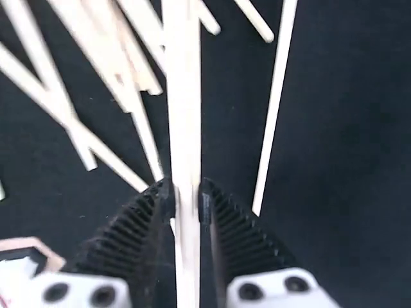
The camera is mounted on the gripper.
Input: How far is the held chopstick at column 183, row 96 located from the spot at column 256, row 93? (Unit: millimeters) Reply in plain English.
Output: Going straight from the held chopstick at column 183, row 96 to the spot at column 256, row 93 covers 76 millimeters.
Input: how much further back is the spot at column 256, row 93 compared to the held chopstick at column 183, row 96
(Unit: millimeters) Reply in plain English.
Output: Along the optical axis, the spot at column 256, row 93 is offset behind the held chopstick at column 183, row 96 by 62 millimeters.
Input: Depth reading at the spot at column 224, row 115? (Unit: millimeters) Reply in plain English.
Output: The range from the camera to the spot at column 224, row 115 is 183 millimeters.
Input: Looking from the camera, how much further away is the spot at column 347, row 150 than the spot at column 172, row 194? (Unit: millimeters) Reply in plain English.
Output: Relative to the camera, the spot at column 347, row 150 is deeper than the spot at column 172, row 194 by 76 millimeters.
